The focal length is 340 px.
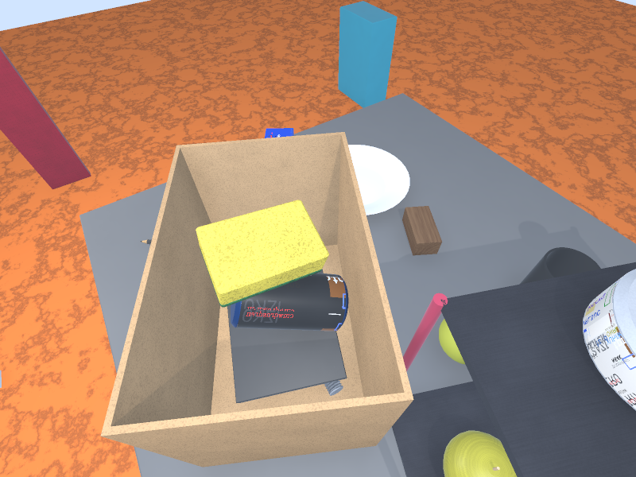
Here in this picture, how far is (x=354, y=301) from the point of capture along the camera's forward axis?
428 mm

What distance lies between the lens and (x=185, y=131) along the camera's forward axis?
2126 millimetres

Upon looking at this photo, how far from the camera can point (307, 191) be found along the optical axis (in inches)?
18.52

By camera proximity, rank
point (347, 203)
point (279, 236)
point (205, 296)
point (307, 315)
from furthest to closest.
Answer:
point (205, 296) > point (347, 203) > point (307, 315) > point (279, 236)

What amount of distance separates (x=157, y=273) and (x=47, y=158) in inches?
75.11

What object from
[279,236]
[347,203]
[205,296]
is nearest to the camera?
[279,236]

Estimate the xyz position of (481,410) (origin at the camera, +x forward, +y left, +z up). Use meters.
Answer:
(0.407, -0.197, -0.208)

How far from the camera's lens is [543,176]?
1.79 meters

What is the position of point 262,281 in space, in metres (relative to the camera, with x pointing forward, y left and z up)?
(0.309, 0.051, -0.039)

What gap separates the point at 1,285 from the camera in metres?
1.45

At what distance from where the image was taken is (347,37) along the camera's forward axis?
2.07m

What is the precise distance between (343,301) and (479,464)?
19.8 centimetres

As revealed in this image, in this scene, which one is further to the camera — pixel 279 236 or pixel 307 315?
pixel 307 315

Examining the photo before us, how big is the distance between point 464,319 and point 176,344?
0.874 feet

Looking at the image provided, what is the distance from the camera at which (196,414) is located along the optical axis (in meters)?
0.37

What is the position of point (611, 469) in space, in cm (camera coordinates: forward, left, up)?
(15.6, -13.6, -10.7)

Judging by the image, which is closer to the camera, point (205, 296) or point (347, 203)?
point (347, 203)

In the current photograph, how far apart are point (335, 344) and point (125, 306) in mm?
332

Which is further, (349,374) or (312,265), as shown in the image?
(349,374)

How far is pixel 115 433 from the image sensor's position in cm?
21.2

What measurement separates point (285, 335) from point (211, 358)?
0.345 ft

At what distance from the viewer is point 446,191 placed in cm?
65.1

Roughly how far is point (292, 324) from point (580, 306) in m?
0.25
